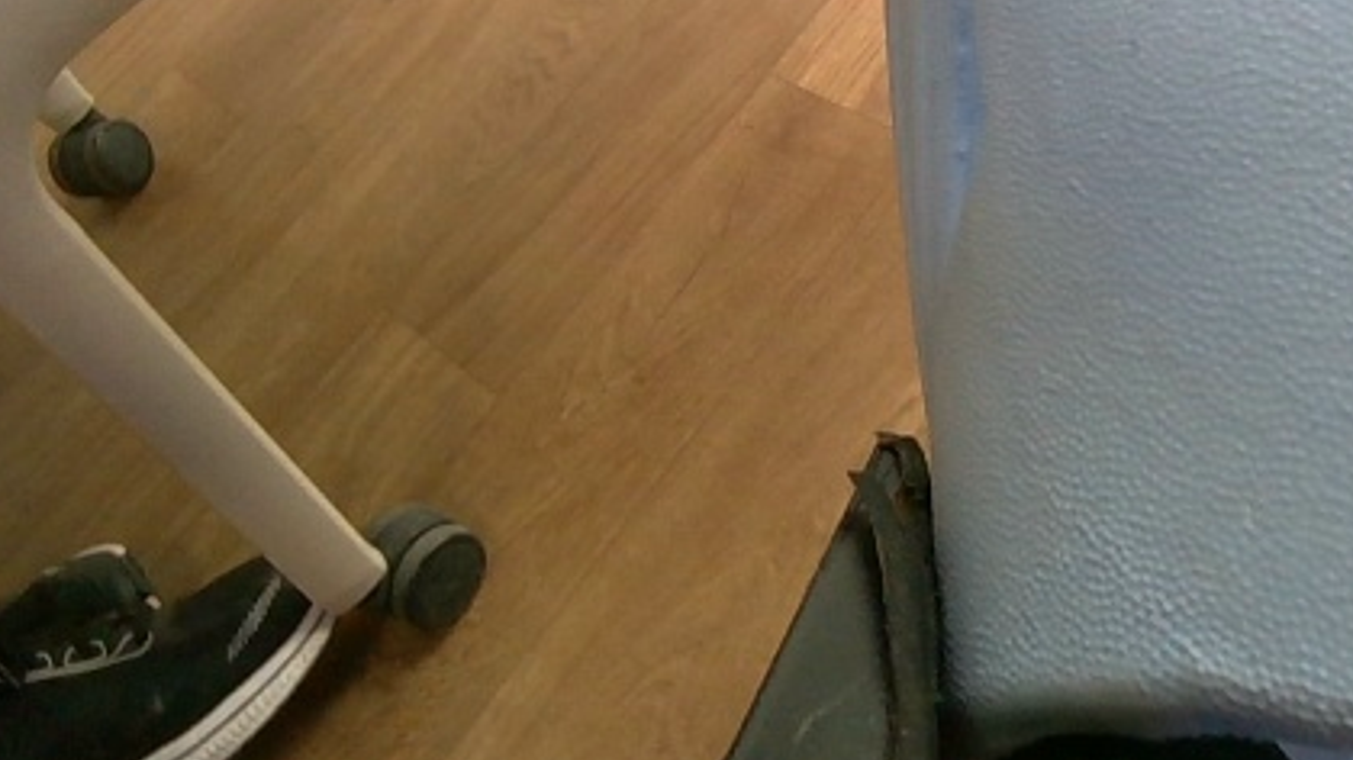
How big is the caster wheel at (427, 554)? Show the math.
Actual span ~ 5.1 cm
Opposite edges: (396, 617), (446, 516)
Span in the image = sqrt((446 - 396)**2 + (617 - 516)**2) = 113 px
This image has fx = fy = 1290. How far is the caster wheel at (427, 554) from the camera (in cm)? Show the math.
Distance = focal length * actual span / span in the image = 1290 * 5.1 / 113 = 58.2 cm
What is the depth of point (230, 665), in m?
0.582
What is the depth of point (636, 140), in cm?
76.0
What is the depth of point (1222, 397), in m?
0.064
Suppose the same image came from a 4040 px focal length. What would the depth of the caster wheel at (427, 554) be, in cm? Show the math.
Distance = focal length * actual span / span in the image = 4040 * 5.1 / 113 = 182.3 cm
